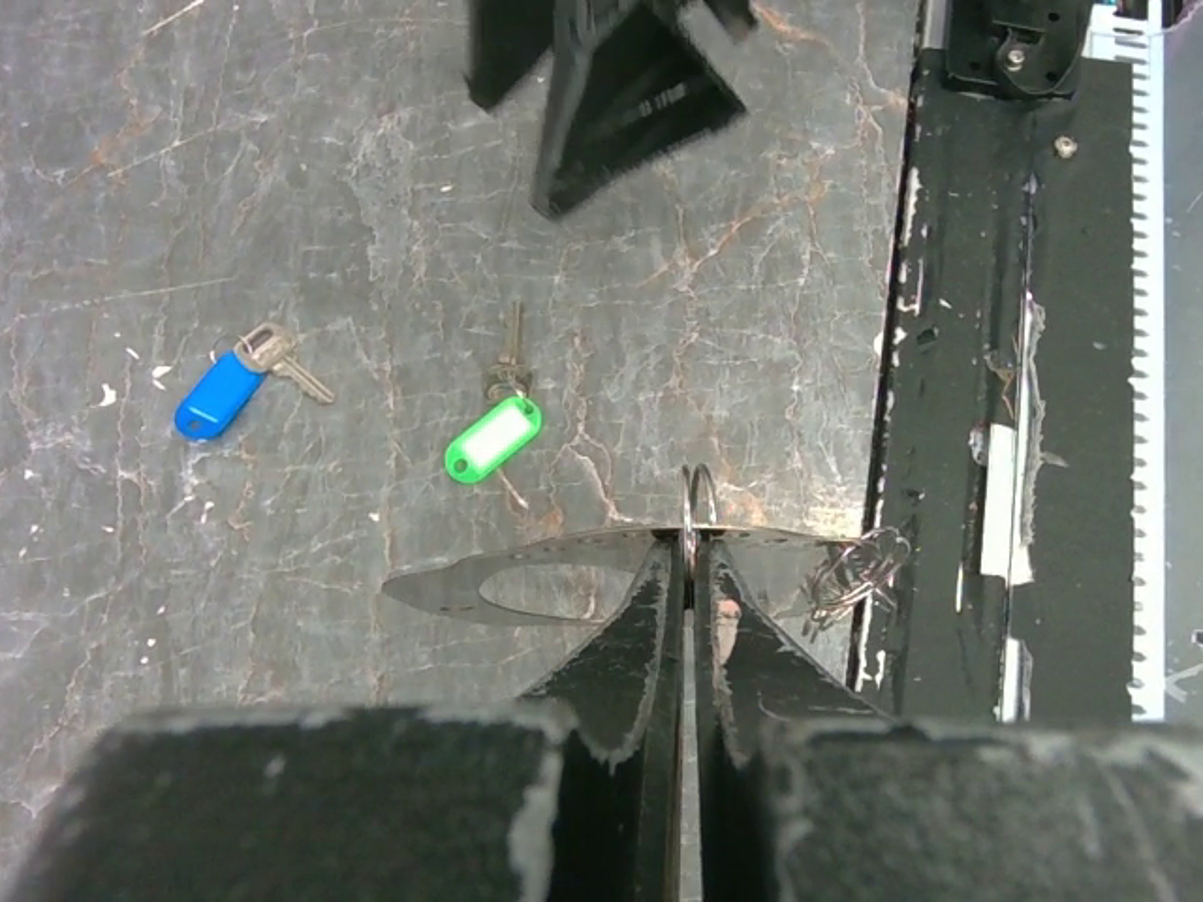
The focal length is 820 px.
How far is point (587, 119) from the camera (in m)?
0.249
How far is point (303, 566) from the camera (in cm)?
34.8
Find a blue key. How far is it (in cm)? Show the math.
Location: (215, 403)
Edges: (187, 435), (244, 366)
Apparent size = √((244 − 187)² + (435 − 366)²) = 89 px
True size ≈ 3.9 cm
Distance = focal length × true size ÷ apparent size = 820 × 3.9 ÷ 89 = 35.9 cm
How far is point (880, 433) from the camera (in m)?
0.374
